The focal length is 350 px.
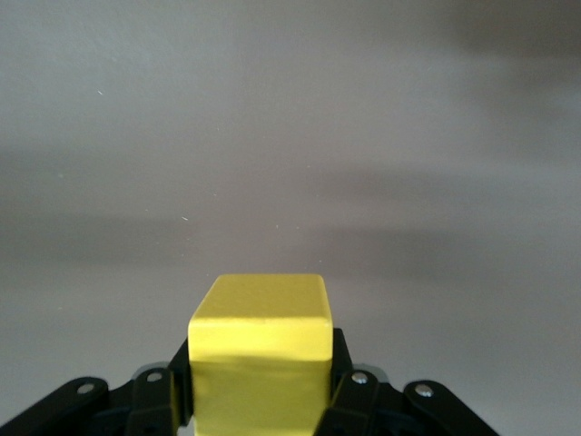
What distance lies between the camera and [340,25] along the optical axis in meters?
0.329

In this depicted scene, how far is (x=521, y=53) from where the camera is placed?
1.116 ft

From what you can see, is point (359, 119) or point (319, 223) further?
point (319, 223)

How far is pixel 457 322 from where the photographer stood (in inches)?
16.89

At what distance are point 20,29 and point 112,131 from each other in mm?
114

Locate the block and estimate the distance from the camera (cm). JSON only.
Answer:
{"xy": [260, 350], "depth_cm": 13.2}

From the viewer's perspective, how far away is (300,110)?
0.350 metres

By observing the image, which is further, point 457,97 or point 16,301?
point 16,301

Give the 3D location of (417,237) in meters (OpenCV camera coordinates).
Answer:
(0.140, 0.020, 0.395)

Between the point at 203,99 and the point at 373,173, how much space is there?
18.8cm

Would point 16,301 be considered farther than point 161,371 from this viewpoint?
Yes

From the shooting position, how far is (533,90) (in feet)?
1.151

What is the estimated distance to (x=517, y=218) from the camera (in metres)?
0.391

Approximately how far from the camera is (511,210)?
38.8 centimetres

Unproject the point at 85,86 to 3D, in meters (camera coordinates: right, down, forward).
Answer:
(-0.201, -0.129, 0.338)

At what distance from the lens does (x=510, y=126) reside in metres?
0.361

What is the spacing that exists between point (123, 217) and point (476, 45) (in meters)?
0.399

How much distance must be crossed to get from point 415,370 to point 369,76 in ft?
1.179
